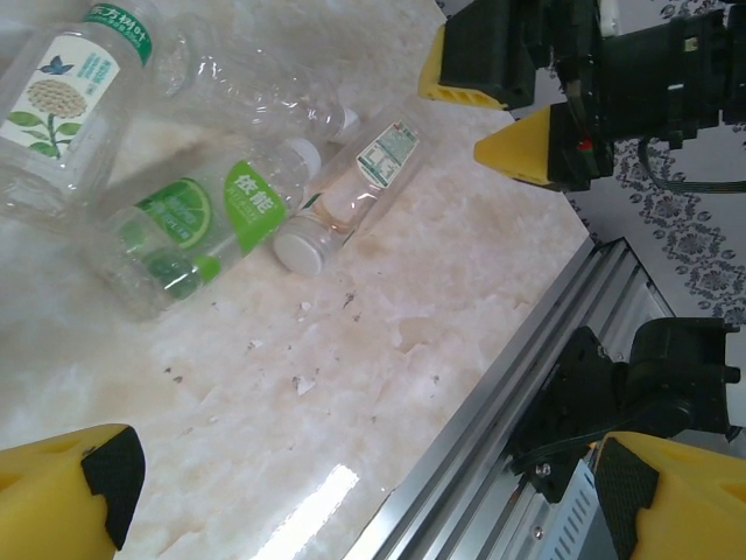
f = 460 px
Should an alarm that triggers when the aluminium rail seen at column 501, row 408 is left of the gripper in the camera view stay silent? -> yes
With pixel rows counted downward from the top edge, which has the smaller row number, the white printed label seen at column 386, row 154 or the aluminium rail seen at column 501, row 408? -> the white printed label
Starting at the white printed label seen at column 386, row 154 in the picture, which horizontal direction leads toward the aluminium rail seen at column 501, row 408, right or left? -> right
Rotate this image 180 degrees: would the white printed label seen at column 386, row 154 then appear lower than the aluminium rail seen at column 501, row 408? -> yes
